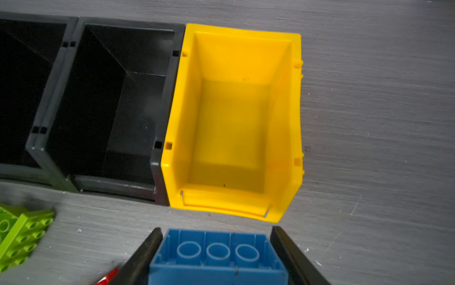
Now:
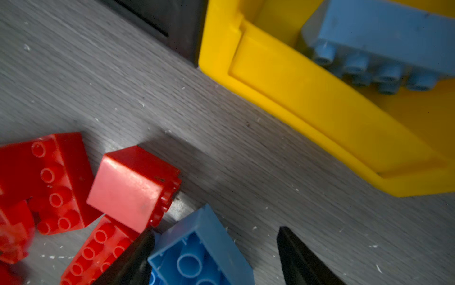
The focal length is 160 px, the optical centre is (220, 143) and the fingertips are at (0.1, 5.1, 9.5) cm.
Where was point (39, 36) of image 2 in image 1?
[86, 221]
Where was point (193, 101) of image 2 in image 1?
[177, 216]
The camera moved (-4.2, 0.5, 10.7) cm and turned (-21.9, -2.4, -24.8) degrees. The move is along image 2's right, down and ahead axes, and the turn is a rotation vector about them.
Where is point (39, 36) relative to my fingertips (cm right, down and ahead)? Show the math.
Match in image 1: (86, 221)
Lens distortion: small, but non-square pixels can throw off triangulation
Depth ~ 11.5 cm
Right of the camera ~ -13.1 cm
Down from the camera ~ -7.2 cm
From the fingertips = (right, down, depth) - fingertips = (-13.1, -7.2, 11.5) - (0.1, 5.1, 9.5) = (-13.2, -12.3, 2.0) cm
Between the fingers? no
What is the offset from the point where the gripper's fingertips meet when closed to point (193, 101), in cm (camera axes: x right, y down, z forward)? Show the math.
Match in image 1: (177, 216)
Lens distortion: small, but non-square pixels can throw off triangulation
Depth ~ 11.2 cm
Right of the camera ~ -1.9 cm
Down from the camera ~ -2.7 cm
From the fingertips = (right, down, depth) - fingertips = (-1.9, -2.7, 11.2) - (0.1, 5.1, 9.5) = (-2.0, -7.8, 1.7) cm
Between the fingers? no
